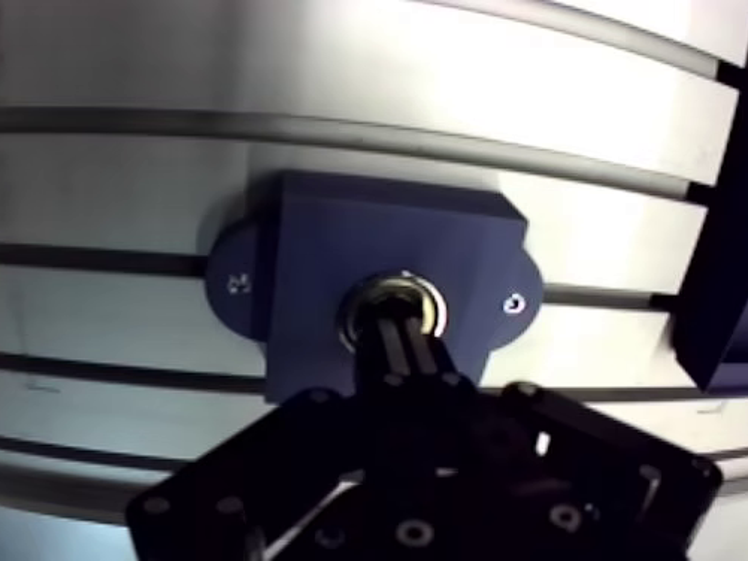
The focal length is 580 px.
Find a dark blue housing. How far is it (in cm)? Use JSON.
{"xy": [411, 239], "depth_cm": 16.5}
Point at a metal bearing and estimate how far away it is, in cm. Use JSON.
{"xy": [393, 281], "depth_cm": 17.0}
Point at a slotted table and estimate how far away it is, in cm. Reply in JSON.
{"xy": [112, 69], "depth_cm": 16.0}
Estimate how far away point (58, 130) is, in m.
0.17
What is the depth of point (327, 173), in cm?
17.7
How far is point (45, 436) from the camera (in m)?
0.23
